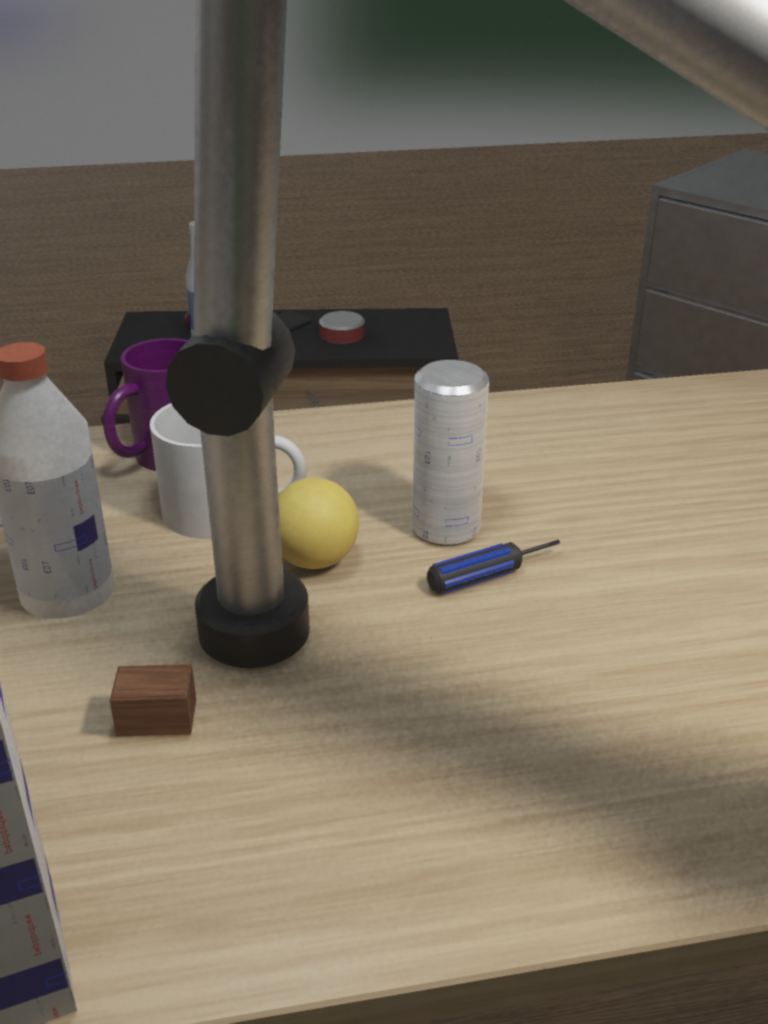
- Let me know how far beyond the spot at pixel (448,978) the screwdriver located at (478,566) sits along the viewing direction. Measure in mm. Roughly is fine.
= 252
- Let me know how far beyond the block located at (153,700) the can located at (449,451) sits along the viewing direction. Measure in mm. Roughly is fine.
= 137
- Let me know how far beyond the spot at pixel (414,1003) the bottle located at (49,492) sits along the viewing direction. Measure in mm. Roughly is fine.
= 175
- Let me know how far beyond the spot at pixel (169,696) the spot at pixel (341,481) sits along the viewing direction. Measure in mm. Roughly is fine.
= 266
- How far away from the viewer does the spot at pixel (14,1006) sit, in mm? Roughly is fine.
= 476
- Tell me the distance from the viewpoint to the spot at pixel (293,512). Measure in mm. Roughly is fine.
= 749
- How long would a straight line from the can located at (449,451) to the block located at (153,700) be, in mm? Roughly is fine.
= 276
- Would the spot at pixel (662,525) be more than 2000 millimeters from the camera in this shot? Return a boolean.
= false
